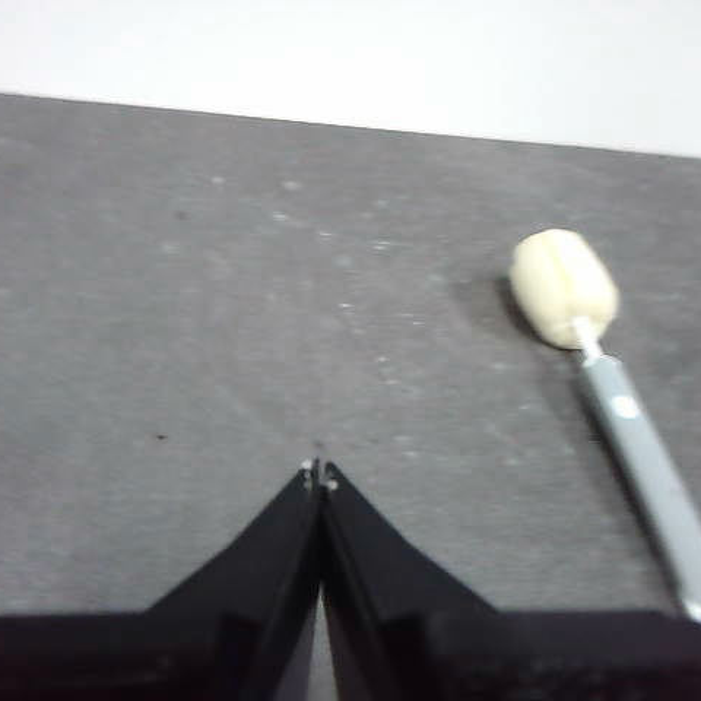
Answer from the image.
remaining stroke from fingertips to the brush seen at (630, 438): 0.174 m.
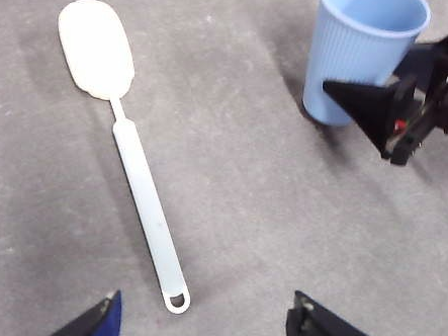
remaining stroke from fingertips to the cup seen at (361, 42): 0.253 m.
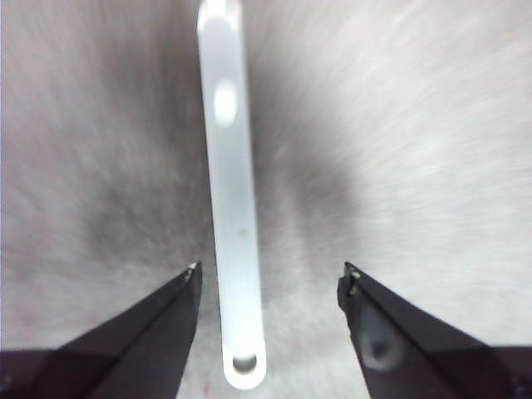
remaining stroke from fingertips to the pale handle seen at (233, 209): 0.044 m.
